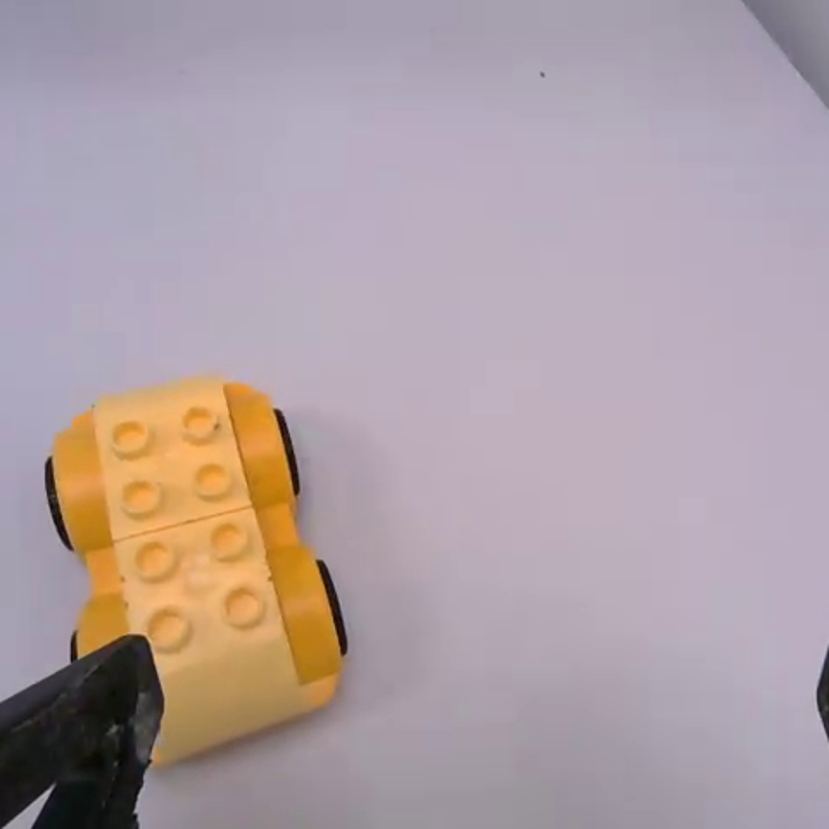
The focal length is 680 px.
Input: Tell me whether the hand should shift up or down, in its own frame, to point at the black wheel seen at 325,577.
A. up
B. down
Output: B
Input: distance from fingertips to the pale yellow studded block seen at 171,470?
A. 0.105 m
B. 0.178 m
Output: A
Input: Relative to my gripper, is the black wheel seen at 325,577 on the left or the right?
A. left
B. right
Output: A
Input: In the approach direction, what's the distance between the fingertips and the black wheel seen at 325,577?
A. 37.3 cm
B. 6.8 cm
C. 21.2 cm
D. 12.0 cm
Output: B
